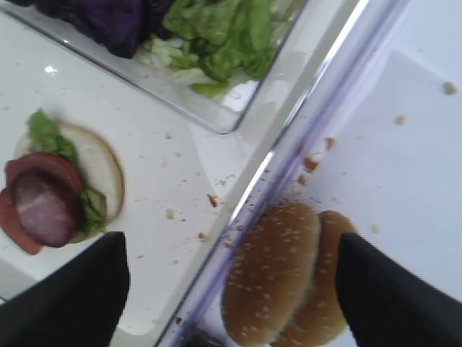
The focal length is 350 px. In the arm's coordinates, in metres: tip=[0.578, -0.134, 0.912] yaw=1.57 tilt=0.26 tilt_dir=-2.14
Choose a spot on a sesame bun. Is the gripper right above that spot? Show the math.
Sesame bun: at (268, 281)
Going straight down, the gripper lands at: (273, 165)
Offset right in the image ≈ 0.007 m
Offset up in the image ≈ -0.042 m
Image right, in the arm's axes = (cos(yaw), sin(yaw)) = (cos(1.57), sin(1.57)) = (0.001, 1.000)
Image up, in the arm's axes = (-sin(yaw), cos(yaw)) = (-1.000, 0.001)
Move = offset right × image right + offset up × image up = 0.007 × (0.001, 1.000) + (-0.042) × (-1.000, 0.001) = (0.042, 0.007) m
New position = tip + move = (0.578, -0.134) + (0.042, 0.007) = (0.620, -0.127) m
Distance to move = √(0.042² + 0.007²) = 0.043 m
Lined up (within 0.02 m)? 0.043 ≥ 0.02, so no
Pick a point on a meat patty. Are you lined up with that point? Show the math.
Meat patty: at (48, 207)
Going straight down, the gripper lands at: (273, 165)
Offset right in the image ≈ -0.149 m
Offset up in the image ≈ -0.029 m
Image right, in the arm's axes = (cos(yaw), sin(yaw)) = (cos(1.57), sin(1.57)) = (0.001, 1.000)
Image up, in the arm's axes = (-sin(yaw), cos(yaw)) = (-1.000, 0.001)
Move = offset right × image right + offset up × image up = -0.149 × (0.001, 1.000) + (-0.029) × (-1.000, 0.001) = (0.029, -0.149) m
New position = tip + move = (0.578, -0.134) + (0.029, -0.149) = (0.607, -0.283) m
Distance to move = √(0.029² + (-0.149)²) = 0.152 m
Lined up (within 0.02 m)? 0.152 ≥ 0.02, so no
